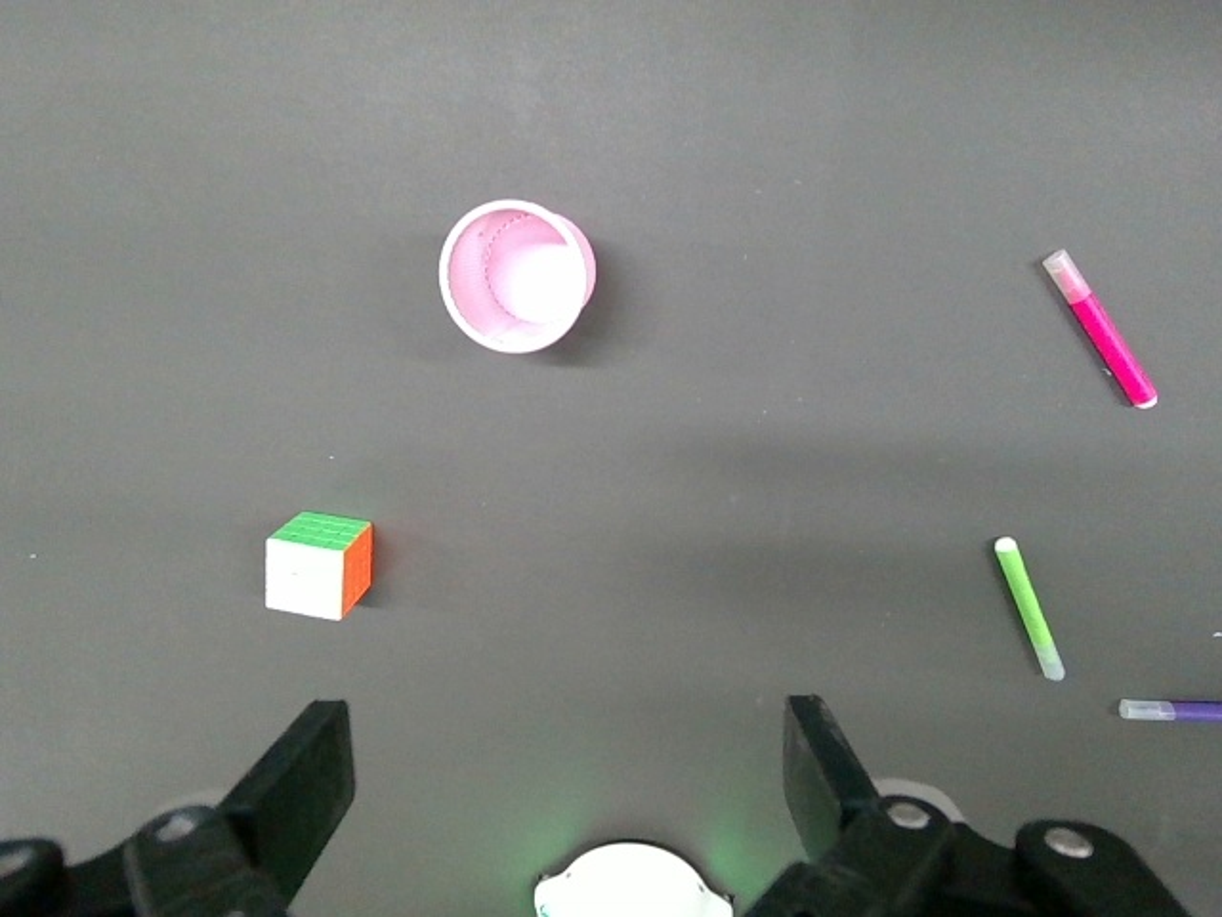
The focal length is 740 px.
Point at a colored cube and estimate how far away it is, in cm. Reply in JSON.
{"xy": [319, 558], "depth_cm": 55.7}
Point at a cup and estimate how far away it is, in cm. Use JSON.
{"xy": [516, 272], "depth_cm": 53.1}
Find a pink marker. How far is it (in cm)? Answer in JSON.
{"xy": [1058, 266], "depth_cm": 50.5}
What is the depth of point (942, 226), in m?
0.506
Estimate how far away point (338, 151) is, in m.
0.522
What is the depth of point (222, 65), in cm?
51.0
